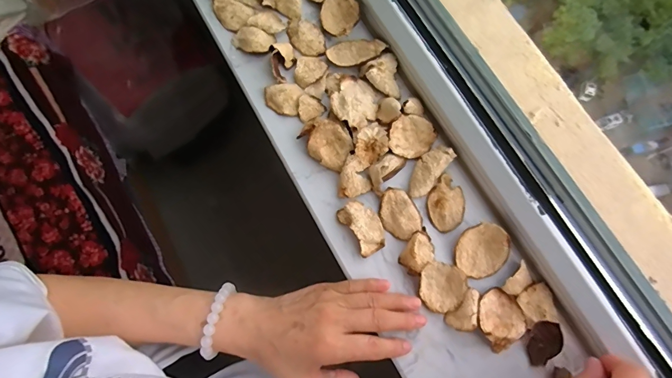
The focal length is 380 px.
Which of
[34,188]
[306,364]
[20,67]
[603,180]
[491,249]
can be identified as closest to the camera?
[306,364]

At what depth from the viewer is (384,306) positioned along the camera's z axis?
0.334 metres

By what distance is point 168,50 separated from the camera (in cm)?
92.5

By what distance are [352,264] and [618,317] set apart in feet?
0.734

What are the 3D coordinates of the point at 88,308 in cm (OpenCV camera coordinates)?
(-21.2, 10.2, 32.5)

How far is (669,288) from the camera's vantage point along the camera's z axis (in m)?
0.365

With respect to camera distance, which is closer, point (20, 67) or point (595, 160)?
point (595, 160)

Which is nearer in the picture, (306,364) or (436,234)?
(306,364)

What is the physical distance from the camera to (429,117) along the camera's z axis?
15.36 inches

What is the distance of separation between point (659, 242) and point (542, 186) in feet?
0.546

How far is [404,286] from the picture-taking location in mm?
353

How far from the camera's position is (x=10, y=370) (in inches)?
8.70

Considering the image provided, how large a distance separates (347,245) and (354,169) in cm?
7.4

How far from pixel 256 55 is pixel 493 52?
10.23 inches

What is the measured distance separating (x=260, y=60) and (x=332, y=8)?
0.098 metres

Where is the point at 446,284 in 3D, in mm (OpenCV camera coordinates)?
(103, 88, 351)

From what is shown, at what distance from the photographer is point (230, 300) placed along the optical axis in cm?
34.8

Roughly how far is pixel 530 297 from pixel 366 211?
0.546 ft

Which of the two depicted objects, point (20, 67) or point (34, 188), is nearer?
point (34, 188)

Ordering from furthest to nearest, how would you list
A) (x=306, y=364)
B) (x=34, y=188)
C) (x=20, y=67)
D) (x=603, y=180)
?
(x=20, y=67) → (x=34, y=188) → (x=603, y=180) → (x=306, y=364)

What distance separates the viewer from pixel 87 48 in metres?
0.927

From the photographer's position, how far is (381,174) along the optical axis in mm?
368

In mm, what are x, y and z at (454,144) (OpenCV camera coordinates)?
(116, -43, 372)
